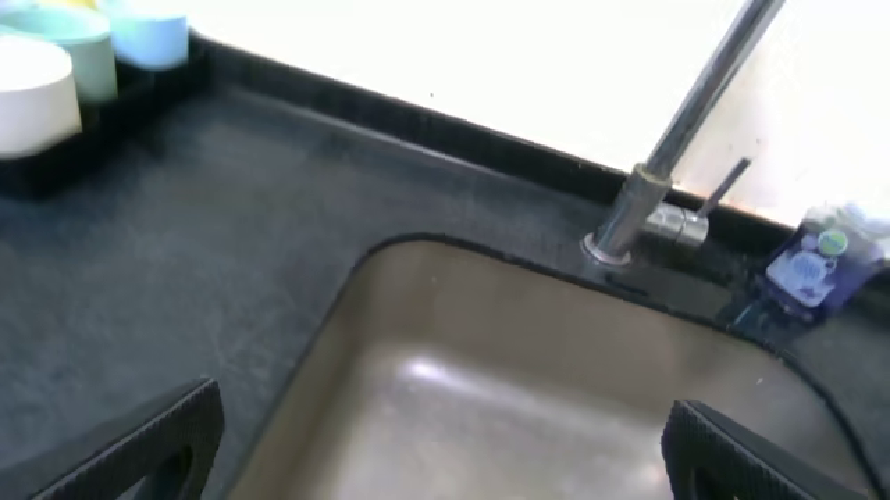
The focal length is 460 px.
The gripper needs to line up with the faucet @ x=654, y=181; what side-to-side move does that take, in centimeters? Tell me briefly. I'd say 15.2cm right.
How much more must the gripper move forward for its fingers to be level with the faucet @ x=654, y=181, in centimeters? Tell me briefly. 28.5cm from the fingertips.
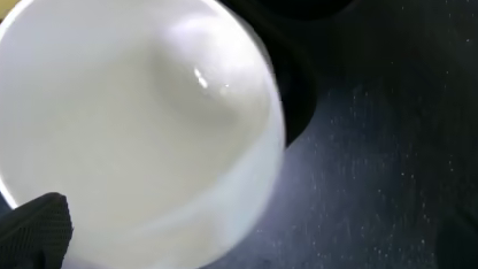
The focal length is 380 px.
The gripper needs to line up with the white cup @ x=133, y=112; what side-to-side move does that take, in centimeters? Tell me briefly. I'd say 5.1cm left.
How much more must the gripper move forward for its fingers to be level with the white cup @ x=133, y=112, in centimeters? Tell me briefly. 5.0cm from the fingertips.
